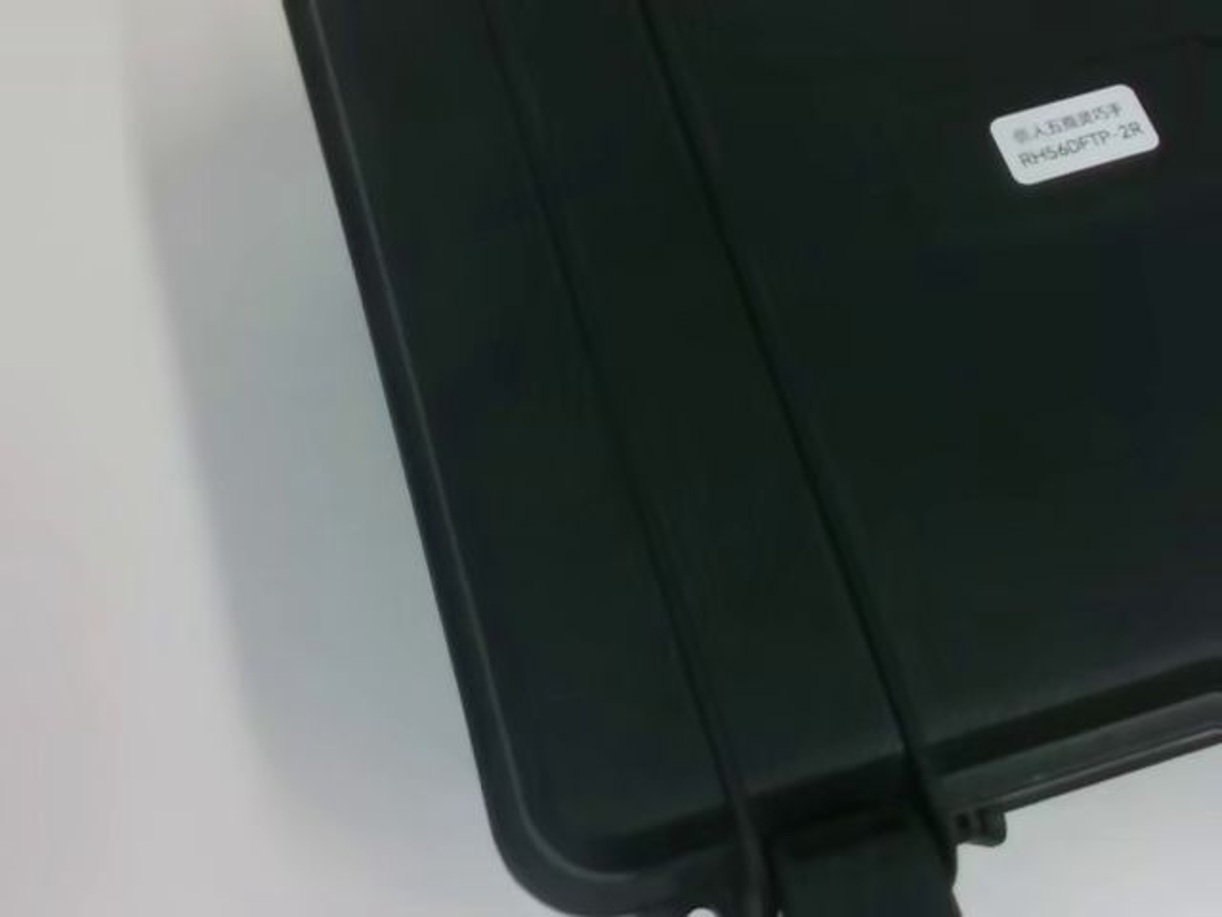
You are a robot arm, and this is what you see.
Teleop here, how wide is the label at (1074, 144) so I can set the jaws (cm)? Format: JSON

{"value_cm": 1.4}

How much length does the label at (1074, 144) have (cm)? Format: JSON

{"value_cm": 2.8}

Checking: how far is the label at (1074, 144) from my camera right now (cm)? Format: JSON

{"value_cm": 21.4}

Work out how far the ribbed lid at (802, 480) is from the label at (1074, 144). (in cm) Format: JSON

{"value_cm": 8.2}

